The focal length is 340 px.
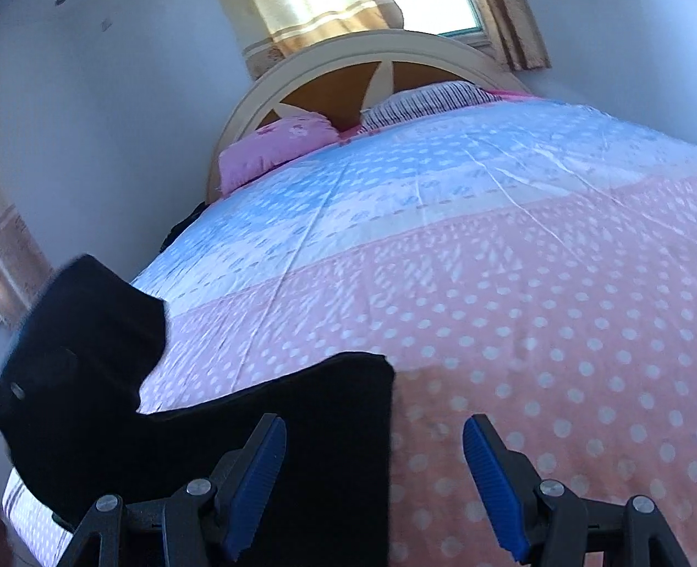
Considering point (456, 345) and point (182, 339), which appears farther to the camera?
point (182, 339)

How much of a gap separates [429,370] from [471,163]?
1.470 feet

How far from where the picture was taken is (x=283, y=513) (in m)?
0.138

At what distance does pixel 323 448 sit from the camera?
152 millimetres

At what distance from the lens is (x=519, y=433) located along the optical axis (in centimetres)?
13.8

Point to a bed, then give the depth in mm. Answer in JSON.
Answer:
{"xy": [616, 337], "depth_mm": 153}

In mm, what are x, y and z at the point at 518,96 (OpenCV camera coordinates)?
(710, -851, 1180)

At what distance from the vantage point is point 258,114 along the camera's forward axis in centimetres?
164.9

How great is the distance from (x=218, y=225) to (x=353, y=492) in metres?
0.932

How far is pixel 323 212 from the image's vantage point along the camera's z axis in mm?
585

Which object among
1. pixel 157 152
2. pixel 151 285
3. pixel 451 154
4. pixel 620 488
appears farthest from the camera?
pixel 157 152

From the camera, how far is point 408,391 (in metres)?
0.193

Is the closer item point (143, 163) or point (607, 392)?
point (607, 392)

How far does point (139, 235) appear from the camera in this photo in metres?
1.865

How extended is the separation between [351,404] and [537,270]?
18.1 cm

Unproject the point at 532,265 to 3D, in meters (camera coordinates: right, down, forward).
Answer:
(0.149, -0.019, 0.246)

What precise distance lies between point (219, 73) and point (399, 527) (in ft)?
6.921

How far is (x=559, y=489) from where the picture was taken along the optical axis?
5.9cm
